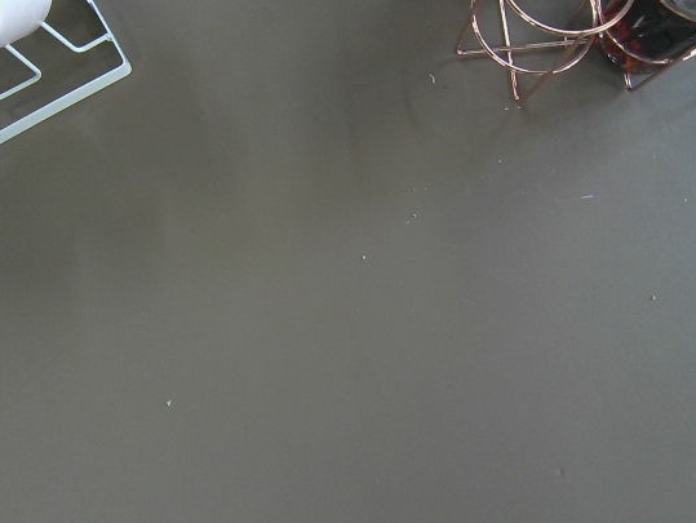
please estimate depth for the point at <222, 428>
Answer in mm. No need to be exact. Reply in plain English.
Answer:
That's 414 millimeters.
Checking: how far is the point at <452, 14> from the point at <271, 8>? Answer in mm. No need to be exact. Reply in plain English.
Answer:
The distance is about 135 millimeters.
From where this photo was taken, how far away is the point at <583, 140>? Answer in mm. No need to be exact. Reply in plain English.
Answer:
It's 443 millimeters away.
